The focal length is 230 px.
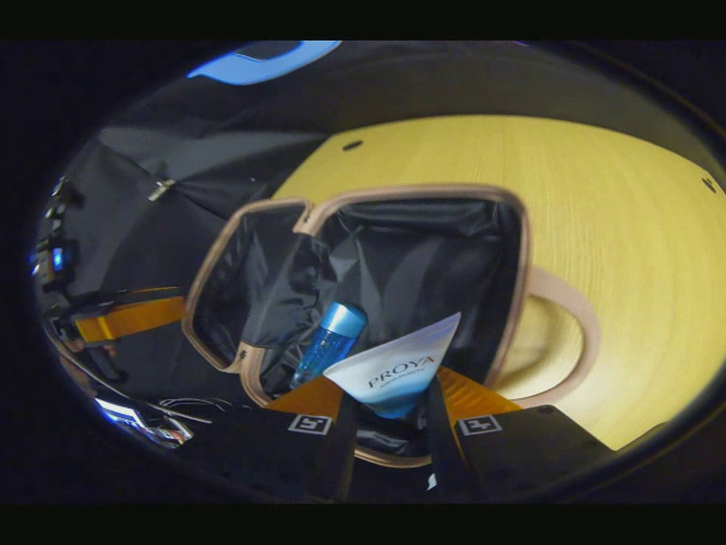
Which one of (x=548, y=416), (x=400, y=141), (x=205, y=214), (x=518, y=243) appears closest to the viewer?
(x=548, y=416)

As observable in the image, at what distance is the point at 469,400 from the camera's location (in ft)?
0.270

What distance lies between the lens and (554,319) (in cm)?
15.1

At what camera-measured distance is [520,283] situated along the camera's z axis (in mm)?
129

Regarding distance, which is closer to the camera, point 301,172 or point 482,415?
point 482,415

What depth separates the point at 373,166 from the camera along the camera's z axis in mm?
400

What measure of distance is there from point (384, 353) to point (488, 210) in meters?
0.176

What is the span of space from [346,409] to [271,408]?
3.5cm

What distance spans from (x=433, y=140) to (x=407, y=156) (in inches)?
2.59

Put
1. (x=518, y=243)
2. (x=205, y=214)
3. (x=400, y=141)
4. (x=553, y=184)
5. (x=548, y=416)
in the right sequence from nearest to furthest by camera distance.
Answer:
(x=548, y=416) < (x=518, y=243) < (x=553, y=184) < (x=400, y=141) < (x=205, y=214)

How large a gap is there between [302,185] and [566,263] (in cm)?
57.3

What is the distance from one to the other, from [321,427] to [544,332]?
0.670 ft

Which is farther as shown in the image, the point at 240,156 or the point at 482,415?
the point at 240,156

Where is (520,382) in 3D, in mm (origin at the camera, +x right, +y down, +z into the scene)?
(142, 112, 146)

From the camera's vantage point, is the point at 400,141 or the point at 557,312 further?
the point at 400,141

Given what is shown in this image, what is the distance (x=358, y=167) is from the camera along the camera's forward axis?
42.7 cm

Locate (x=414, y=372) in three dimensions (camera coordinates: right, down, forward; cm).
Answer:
(2.4, 5.3, 9.6)

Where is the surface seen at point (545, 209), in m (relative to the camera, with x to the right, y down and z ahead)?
(0.217, -0.096, 0.198)

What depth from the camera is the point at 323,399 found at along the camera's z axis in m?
0.093

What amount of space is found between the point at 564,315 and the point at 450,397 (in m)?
0.161

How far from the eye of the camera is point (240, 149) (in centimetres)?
45.4

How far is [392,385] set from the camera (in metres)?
0.095

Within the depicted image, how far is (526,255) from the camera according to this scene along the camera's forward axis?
13.5 cm
